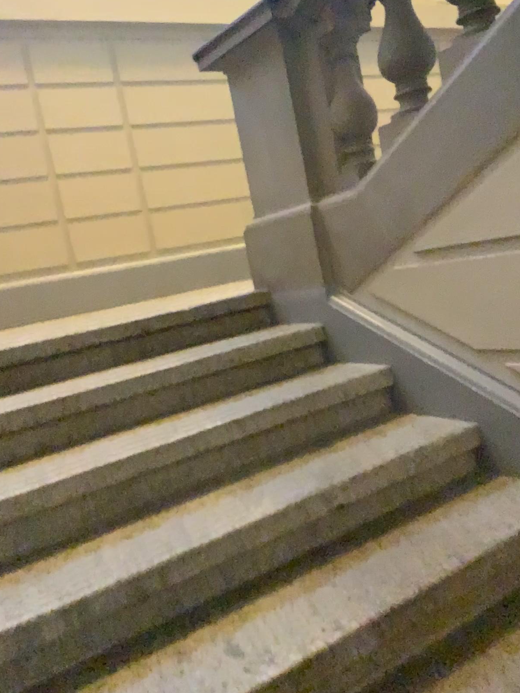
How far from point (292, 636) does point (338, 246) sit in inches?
56.5

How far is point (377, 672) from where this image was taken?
4.61ft

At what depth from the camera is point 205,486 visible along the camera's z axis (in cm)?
193

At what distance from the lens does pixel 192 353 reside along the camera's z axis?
7.86 feet

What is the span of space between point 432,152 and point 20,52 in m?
3.60

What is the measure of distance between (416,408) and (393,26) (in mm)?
1199

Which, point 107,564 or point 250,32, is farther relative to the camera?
point 250,32

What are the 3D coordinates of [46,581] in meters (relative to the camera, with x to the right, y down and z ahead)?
(-0.45, 0.49, 1.48)

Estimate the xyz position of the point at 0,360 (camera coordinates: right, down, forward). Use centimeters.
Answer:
(-85, 4, 232)

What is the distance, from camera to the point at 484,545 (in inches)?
61.9

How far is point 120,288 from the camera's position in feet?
15.9

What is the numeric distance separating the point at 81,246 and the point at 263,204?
2.47 m

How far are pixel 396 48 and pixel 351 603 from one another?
5.33ft

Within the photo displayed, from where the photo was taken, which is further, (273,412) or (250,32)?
(250,32)

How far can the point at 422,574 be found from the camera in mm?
1496

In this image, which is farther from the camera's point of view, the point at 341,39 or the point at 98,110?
the point at 98,110

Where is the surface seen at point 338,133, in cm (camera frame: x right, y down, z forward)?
(27, -74, 240)

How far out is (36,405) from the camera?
2.05 meters

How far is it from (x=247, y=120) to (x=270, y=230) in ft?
1.49

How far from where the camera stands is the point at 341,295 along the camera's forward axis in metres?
2.47

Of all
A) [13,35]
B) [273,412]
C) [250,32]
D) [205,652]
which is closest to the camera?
[205,652]

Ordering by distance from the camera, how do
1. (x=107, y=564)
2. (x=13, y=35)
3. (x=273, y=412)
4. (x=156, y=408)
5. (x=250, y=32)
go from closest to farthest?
(x=107, y=564), (x=273, y=412), (x=156, y=408), (x=250, y=32), (x=13, y=35)

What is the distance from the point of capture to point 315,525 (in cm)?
174
